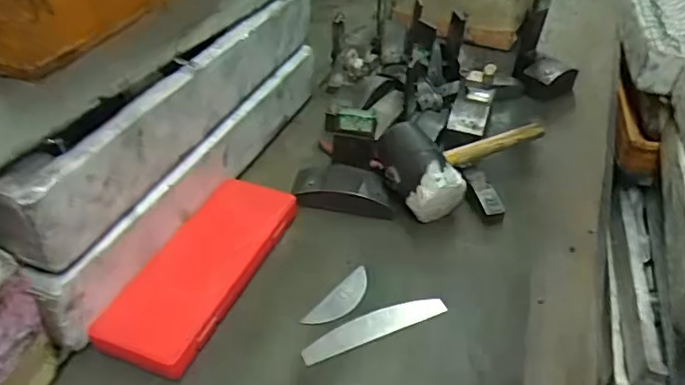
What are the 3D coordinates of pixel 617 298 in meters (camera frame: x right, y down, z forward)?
(0.579, 0.223, 1.163)

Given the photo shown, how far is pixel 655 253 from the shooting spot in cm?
116.9

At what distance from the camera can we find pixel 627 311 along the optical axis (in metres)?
1.118

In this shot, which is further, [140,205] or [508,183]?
[508,183]

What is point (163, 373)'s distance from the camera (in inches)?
19.36

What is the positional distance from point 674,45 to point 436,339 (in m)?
1.071

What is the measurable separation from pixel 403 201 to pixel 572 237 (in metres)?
0.214

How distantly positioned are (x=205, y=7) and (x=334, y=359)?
1.267 ft

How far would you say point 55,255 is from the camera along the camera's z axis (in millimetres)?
456

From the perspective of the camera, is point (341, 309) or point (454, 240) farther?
point (454, 240)

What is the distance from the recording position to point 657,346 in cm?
98.9

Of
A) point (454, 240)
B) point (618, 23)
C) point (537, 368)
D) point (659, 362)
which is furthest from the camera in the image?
point (618, 23)

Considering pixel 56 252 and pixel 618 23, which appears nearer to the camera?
pixel 56 252

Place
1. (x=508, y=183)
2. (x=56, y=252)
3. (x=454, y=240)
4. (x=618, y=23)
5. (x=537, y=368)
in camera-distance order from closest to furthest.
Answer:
(x=56, y=252) < (x=537, y=368) < (x=454, y=240) < (x=508, y=183) < (x=618, y=23)

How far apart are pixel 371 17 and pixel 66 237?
92.7 cm

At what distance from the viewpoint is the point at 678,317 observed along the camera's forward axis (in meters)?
0.764

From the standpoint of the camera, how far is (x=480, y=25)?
1.087m

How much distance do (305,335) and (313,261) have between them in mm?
107

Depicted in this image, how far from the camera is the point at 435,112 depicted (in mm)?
873

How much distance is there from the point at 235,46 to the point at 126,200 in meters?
0.228

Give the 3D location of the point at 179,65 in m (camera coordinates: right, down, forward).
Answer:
(-0.172, -0.134, 0.582)

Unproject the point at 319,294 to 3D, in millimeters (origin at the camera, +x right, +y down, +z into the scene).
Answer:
(-25, 110, 597)

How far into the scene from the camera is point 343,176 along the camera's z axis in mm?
697
